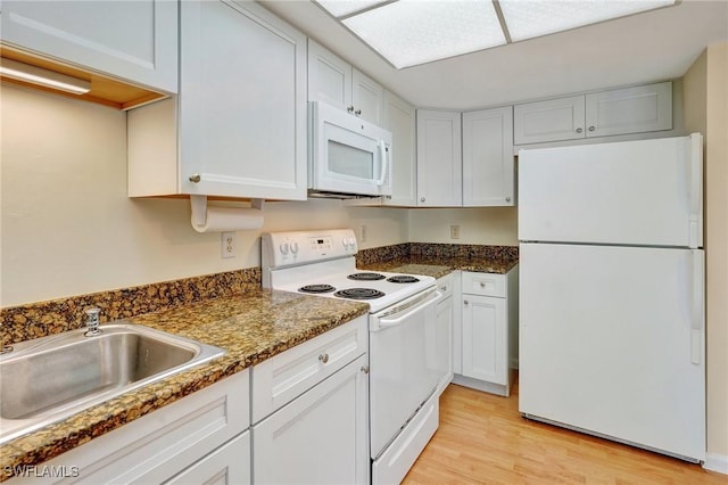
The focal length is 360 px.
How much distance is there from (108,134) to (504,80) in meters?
2.02

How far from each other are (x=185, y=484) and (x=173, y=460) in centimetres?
7

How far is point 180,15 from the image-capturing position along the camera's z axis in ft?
3.57

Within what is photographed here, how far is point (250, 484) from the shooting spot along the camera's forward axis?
3.09 ft

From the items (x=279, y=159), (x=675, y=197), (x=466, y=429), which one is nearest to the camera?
(x=279, y=159)

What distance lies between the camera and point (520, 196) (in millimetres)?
2111

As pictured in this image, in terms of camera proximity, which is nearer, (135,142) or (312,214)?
(135,142)

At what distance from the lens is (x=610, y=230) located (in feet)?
6.13

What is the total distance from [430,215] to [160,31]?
255 cm

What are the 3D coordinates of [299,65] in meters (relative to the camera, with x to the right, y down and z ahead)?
(-0.27, -0.75, 1.54)

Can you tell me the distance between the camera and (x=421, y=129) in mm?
2736

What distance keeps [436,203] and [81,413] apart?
8.10 feet

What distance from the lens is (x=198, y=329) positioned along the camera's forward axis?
1.11m

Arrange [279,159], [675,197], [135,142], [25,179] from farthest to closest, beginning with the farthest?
1. [675,197]
2. [279,159]
3. [135,142]
4. [25,179]

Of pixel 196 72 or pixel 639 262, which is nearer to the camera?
pixel 196 72

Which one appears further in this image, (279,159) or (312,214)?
(312,214)

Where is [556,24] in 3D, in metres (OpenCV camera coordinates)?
(0.81, -0.92, 1.52)

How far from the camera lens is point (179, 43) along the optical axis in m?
1.08

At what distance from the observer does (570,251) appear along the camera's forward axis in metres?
1.98

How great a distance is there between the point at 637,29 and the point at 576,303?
1.32 metres

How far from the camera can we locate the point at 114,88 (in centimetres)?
107

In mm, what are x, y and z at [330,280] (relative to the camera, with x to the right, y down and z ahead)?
(-186, 212, 2006)

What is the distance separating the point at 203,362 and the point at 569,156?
200 centimetres
